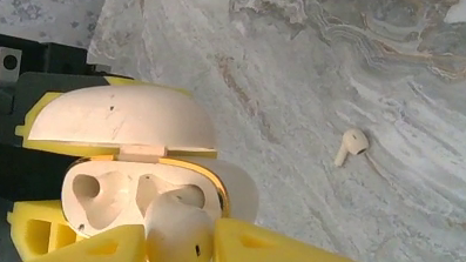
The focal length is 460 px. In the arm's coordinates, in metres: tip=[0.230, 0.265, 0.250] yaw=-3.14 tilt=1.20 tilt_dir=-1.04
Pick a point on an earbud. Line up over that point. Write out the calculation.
Earbud: pixel (179, 227)
Where the gripper would land: (179, 243)
Offset right in the image ≈ 0.005 m
Offset up in the image ≈ 0.002 m
Image right, in the arm's axes = (cos(yaw), sin(yaw)) = (cos(-3.14), sin(-3.14)) = (-1.000, -0.002)
Image up, in the arm's axes = (-sin(yaw), cos(yaw)) = (0.002, -1.000)
Move = offset right * image right + offset up * image up = 0.005 * (-1.000, -0.002) + 0.002 * (0.002, -1.000) = (-0.005, -0.002) m
Target = tip + move = (0.230, 0.265) + (-0.005, -0.002) = (0.225, 0.263) m
Length of the move = sqrt((-0.005)^2 + (-0.002)^2) = 0.005 m
Lined up to begin with (within 0.02 m)? 0.005 < 0.02, so yes
